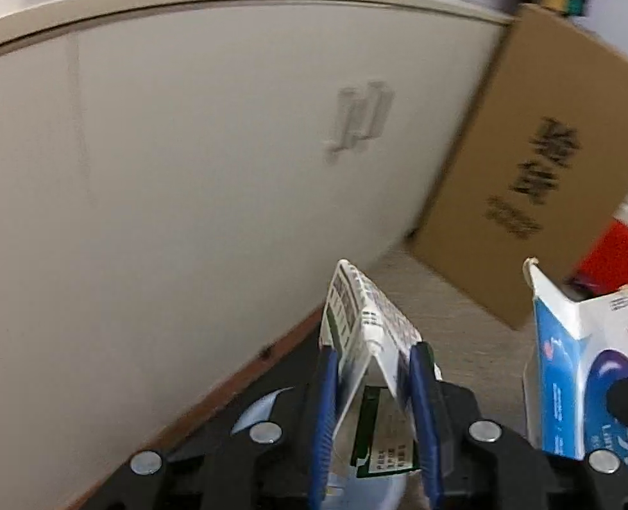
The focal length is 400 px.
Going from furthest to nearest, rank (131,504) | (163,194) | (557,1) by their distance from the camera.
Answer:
(557,1)
(163,194)
(131,504)

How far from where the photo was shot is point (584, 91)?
0.669m

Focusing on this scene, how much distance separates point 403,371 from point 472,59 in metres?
0.830

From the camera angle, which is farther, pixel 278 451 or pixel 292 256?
pixel 292 256

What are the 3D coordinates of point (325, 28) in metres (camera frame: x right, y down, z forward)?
(0.005, -0.248, 0.383)

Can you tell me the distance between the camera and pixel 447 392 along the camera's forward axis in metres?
0.091

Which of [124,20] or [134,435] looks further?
[134,435]

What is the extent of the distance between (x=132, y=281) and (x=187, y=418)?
45.8 cm

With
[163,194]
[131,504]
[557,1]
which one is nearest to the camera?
[131,504]

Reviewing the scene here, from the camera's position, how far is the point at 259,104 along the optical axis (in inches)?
15.51

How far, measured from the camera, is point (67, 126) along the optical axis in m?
0.240

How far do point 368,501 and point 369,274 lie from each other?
703 millimetres

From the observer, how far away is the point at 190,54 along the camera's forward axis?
0.288m

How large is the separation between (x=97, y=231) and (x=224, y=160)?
0.154 m

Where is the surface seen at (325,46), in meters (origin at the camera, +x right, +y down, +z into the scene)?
(0.007, -0.236, 0.405)

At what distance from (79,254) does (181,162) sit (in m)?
0.131

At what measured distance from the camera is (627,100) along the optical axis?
60.5 cm

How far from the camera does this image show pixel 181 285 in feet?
1.580

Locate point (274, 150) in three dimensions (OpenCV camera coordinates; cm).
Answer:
(-5.0, -12.6, 46.5)

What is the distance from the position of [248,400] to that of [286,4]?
76.6cm

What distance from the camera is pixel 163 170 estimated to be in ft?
1.147

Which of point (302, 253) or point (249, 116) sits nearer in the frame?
point (249, 116)

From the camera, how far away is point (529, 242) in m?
0.941
